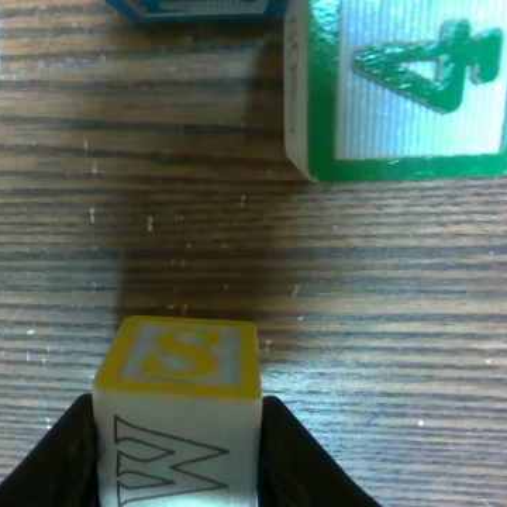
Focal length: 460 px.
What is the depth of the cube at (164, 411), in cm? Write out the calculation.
Real span ≈ 2.9 cm
Edges: (95, 411), (261, 411)
Span in pixels = 261 - 95 = 166 px
Depth = focal length × real span / span in pixels = 460 × 2.9 / 166 = 8.0 cm
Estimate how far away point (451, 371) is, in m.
0.104
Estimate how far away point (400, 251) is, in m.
0.097
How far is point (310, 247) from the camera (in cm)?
9.9
